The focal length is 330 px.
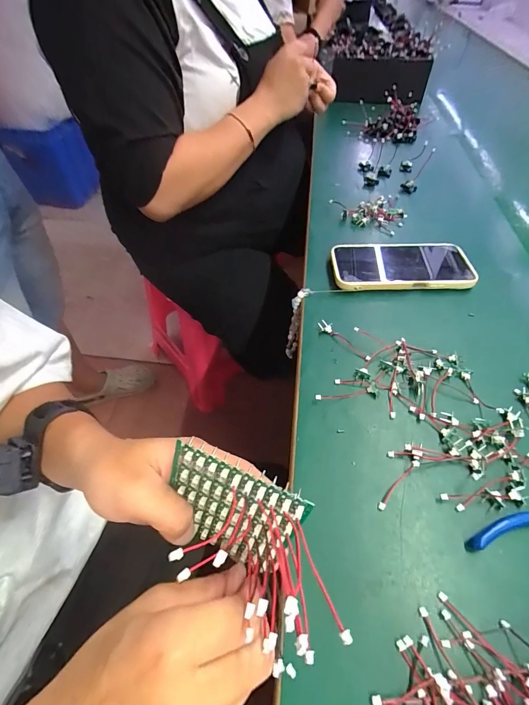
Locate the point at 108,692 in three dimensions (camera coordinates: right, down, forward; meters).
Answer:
(-0.067, 0.148, 0.145)

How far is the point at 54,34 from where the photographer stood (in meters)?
0.45

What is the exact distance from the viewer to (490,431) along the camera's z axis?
287mm

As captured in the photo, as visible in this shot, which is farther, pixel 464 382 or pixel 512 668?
pixel 464 382

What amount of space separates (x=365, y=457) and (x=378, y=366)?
96mm

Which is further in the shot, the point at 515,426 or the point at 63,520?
the point at 63,520

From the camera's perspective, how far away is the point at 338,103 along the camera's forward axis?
850 mm

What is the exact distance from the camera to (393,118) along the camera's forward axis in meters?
0.74

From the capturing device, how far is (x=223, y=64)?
0.50m

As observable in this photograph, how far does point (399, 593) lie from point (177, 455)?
0.578 ft

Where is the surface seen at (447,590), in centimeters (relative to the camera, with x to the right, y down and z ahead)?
(12.3, 16.0, 22.3)

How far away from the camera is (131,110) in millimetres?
465

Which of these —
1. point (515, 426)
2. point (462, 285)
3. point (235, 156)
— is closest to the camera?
point (515, 426)

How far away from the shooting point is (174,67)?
1.487 ft

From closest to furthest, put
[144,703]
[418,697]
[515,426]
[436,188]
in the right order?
[144,703] → [418,697] → [515,426] → [436,188]

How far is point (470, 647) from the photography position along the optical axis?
0.20 meters

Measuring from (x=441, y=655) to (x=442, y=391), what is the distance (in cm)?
19.9

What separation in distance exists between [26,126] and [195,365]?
5.752 ft

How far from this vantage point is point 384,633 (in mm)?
210

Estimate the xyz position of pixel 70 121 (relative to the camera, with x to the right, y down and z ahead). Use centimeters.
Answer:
(-96.2, -114.4, 166.5)

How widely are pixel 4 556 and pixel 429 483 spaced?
39.2 centimetres

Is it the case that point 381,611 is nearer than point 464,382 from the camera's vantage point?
Yes

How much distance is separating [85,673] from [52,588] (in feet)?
0.70
